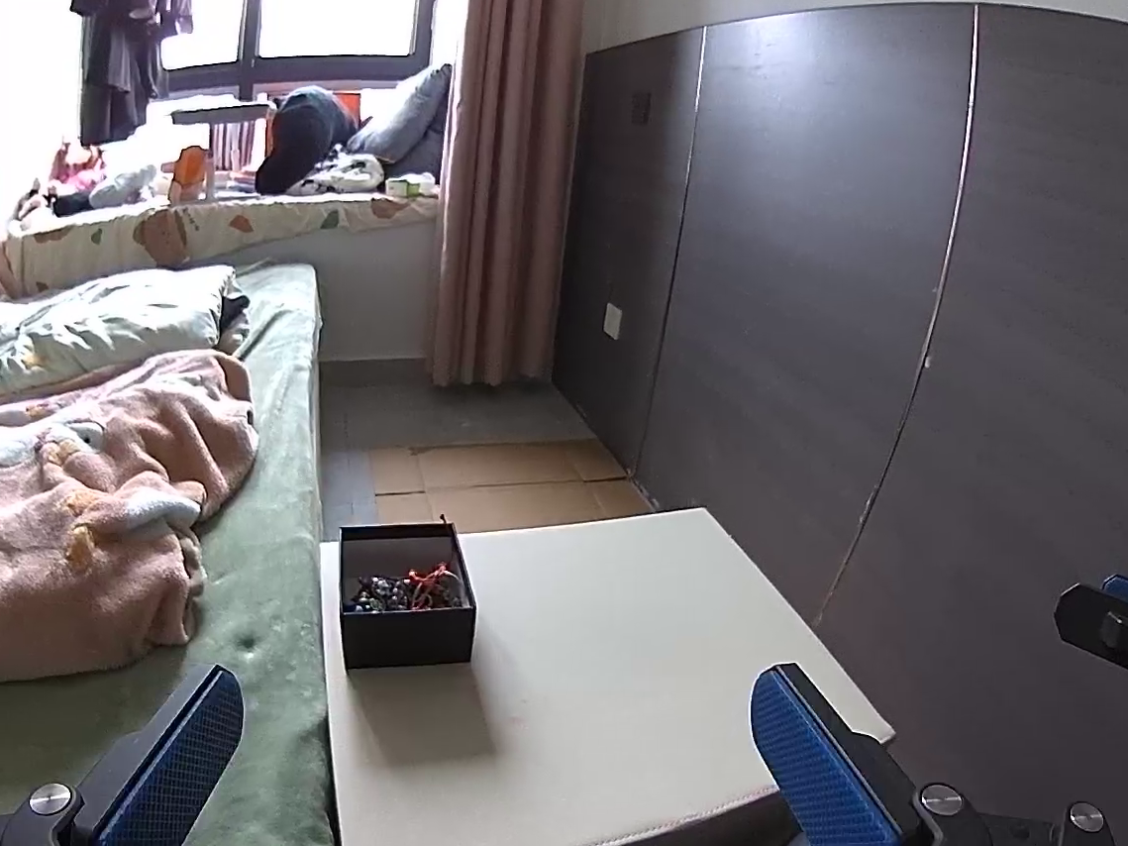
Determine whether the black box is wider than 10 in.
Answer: no
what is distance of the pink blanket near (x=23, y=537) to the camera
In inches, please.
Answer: roughly 16.8 in
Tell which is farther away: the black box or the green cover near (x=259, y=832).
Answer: the black box
